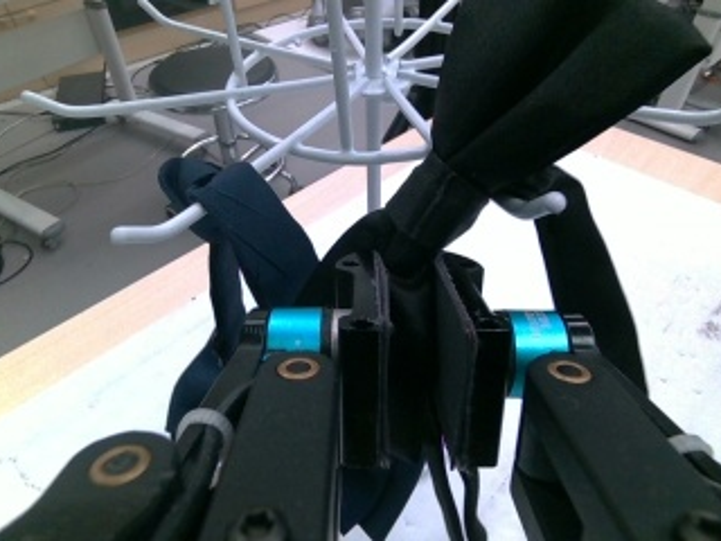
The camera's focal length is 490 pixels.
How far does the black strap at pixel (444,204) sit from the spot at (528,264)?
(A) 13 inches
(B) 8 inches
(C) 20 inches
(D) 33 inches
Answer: A
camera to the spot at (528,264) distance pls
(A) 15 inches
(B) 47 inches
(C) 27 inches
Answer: A
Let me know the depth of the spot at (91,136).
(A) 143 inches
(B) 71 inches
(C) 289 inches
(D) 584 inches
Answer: B
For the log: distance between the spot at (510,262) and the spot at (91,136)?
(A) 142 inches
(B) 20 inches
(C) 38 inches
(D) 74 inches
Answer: D
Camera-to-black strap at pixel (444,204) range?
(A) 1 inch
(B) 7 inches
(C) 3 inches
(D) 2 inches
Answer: C
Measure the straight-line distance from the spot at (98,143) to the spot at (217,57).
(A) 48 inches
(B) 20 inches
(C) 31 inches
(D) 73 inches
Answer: C
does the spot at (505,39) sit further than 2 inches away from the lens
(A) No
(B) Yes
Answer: B
